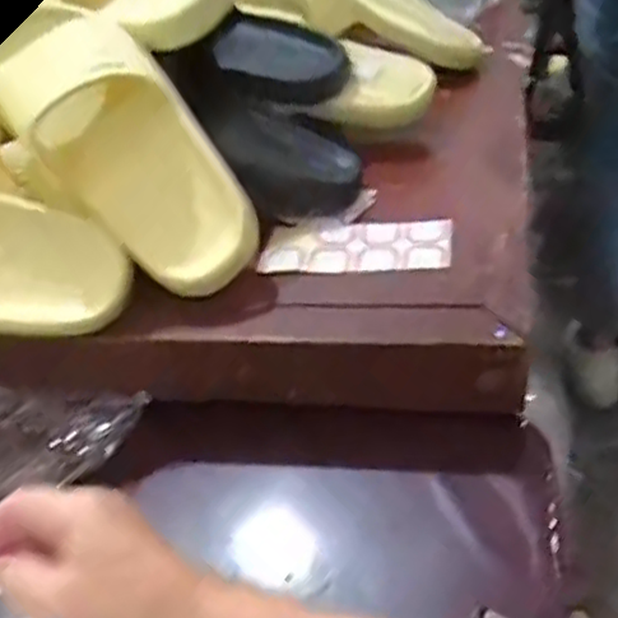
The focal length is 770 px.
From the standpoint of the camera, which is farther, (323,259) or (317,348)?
(323,259)

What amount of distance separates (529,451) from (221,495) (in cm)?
21.0

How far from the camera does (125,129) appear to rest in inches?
21.44

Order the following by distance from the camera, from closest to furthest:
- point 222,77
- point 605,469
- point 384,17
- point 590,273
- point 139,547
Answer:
point 139,547, point 222,77, point 384,17, point 605,469, point 590,273

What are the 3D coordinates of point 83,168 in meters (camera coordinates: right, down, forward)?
(-0.156, -0.097, 0.544)

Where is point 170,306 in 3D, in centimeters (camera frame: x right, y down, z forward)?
(-9.8, -0.2, 55.2)

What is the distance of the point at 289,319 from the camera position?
0.520m

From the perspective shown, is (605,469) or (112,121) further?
(605,469)

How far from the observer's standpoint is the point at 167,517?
1.744 feet

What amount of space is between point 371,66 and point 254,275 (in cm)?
24.5

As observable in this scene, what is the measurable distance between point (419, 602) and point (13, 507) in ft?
0.818

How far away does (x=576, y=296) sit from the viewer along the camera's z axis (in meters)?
1.833

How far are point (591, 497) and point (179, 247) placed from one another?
1.107 metres

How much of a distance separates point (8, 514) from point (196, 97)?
1.278ft

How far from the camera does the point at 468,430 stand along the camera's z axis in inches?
20.39

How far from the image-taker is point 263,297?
21.29 inches

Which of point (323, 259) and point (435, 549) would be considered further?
point (323, 259)

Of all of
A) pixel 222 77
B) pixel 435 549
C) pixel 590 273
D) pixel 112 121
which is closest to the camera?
pixel 435 549

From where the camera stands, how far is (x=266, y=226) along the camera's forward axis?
591mm

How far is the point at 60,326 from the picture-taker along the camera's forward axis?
51.7cm

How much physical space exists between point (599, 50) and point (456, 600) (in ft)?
3.000

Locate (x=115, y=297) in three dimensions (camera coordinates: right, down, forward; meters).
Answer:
(-0.130, -0.008, 0.526)

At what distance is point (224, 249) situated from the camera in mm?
533
